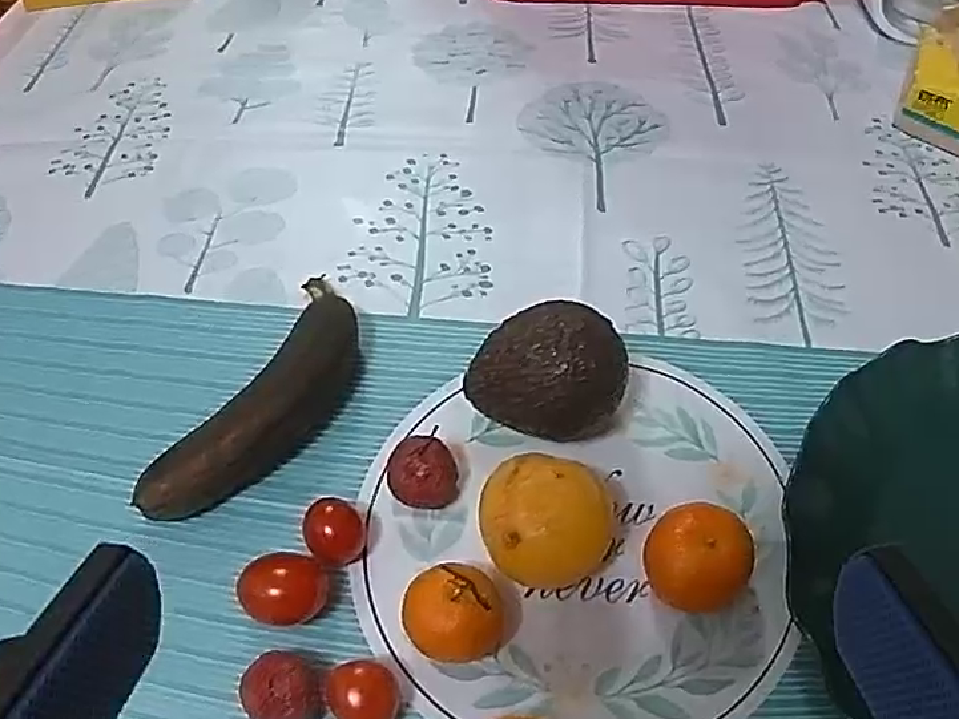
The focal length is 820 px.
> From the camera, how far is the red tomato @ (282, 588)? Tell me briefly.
Close to 301 millimeters.
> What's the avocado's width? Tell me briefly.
Roughly 64 millimeters.
